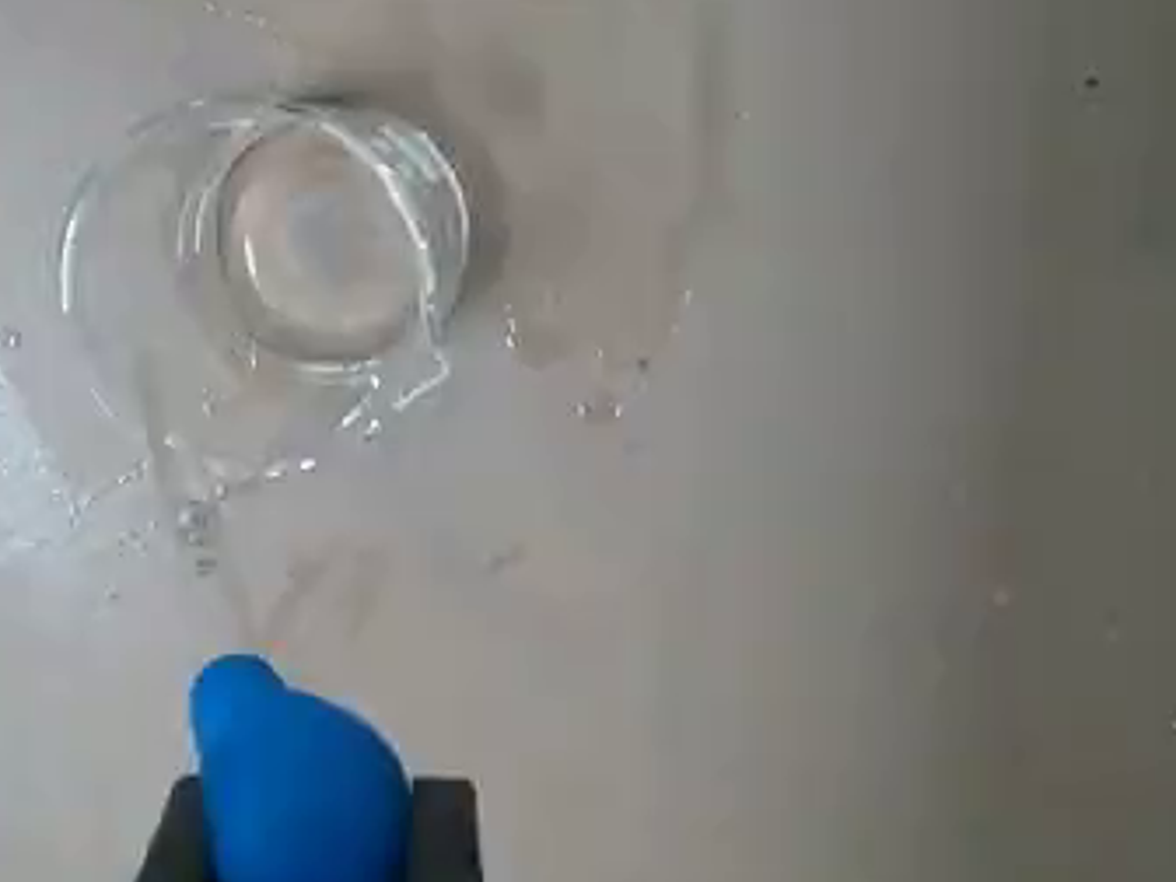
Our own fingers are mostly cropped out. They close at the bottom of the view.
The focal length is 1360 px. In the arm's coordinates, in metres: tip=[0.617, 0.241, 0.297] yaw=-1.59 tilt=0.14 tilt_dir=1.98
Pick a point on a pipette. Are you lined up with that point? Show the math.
Pipette: at (299, 848)
Spot straight below the gripper: (329, 841)
Error right in the image ≈ 0.002 m
Error up in the image ≈ 0.012 m
Image right, in the arm's axes = (cos(yaw), sin(yaw)) = (cos(-1.59), sin(-1.59)) = (-0.019, -1.000)
Image up, in the arm's axes = (-sin(yaw), cos(yaw)) = (1.000, -0.019)
Move = error right · image right + error up · image up = 0.002 · (-0.019, -1.000) + 0.012 · (1.000, -0.019) = (0.012, -0.002) m
New position = tip + move = (0.617, 0.241) + (0.012, -0.002) = (0.629, 0.239) m
Length of the move = √(0.012² + (-0.002)²) = 0.012 m
Lined up (within 0.02 m)? 0.012 < 0.02, so yes
